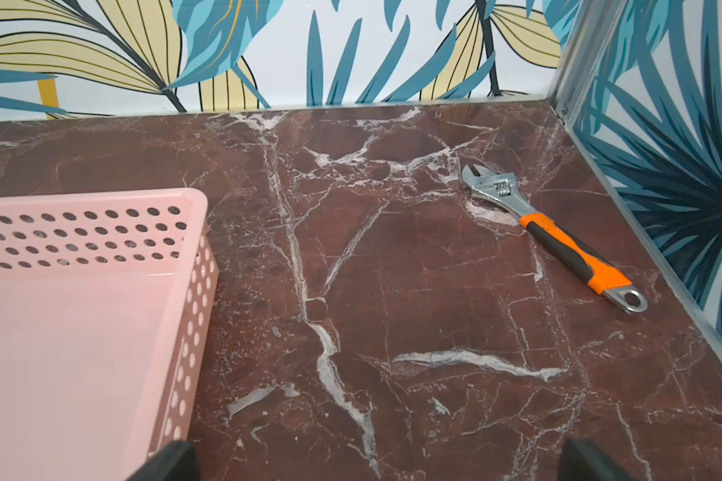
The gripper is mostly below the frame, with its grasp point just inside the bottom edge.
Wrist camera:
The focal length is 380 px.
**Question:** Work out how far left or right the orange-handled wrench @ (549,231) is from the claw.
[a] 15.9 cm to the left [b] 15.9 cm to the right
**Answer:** [b] 15.9 cm to the right

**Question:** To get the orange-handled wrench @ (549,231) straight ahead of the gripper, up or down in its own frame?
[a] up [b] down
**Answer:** [b] down

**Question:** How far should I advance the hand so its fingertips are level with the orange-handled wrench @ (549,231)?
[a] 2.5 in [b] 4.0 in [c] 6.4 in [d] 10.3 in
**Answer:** [d] 10.3 in

